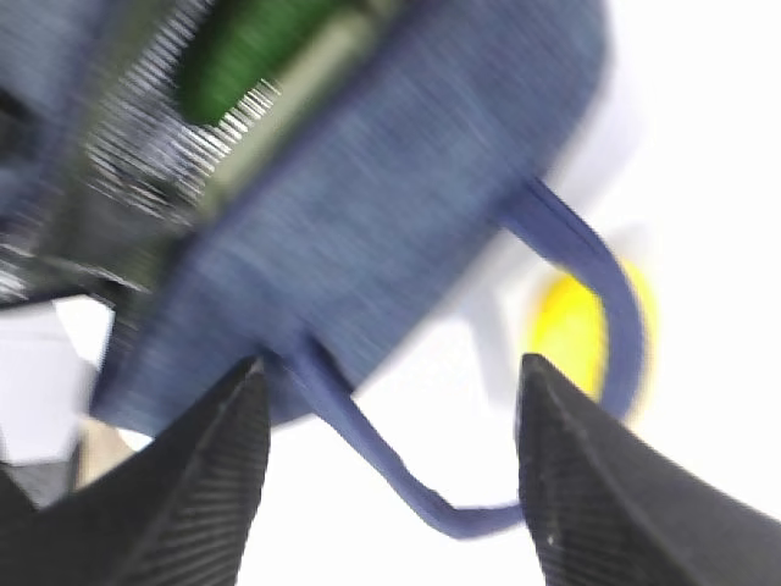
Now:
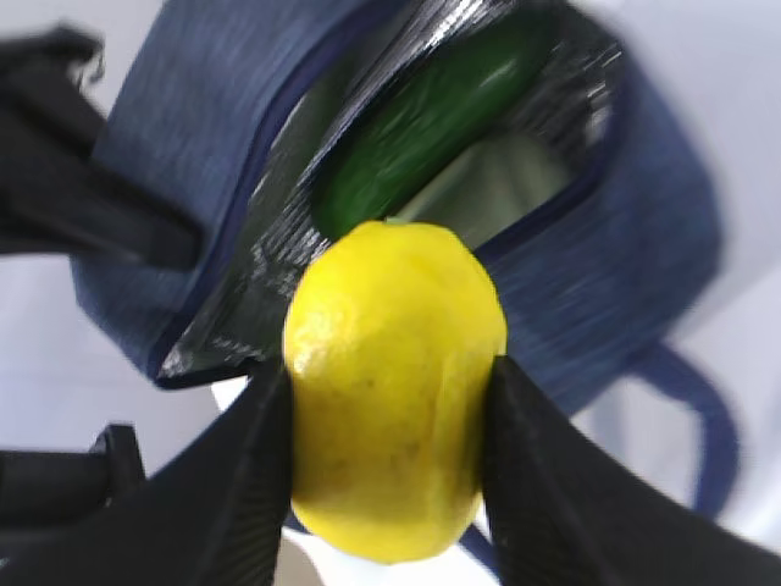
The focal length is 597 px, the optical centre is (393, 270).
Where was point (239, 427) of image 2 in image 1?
on the gripper
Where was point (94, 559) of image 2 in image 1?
on the gripper
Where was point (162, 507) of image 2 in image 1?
on the gripper
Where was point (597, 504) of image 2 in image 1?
on the gripper
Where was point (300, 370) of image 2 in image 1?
moved
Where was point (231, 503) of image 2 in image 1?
on the gripper
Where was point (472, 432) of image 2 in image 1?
on the gripper
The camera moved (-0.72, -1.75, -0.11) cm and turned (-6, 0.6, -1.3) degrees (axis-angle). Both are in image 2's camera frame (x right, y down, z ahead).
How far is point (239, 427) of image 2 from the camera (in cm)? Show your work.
In image 1: it moves with the camera, so can't triangulate
Depth ≈ 8.9 cm
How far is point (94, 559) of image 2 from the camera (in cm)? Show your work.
In image 1: it moves with the camera, so can't triangulate
Depth ≈ 5.9 cm
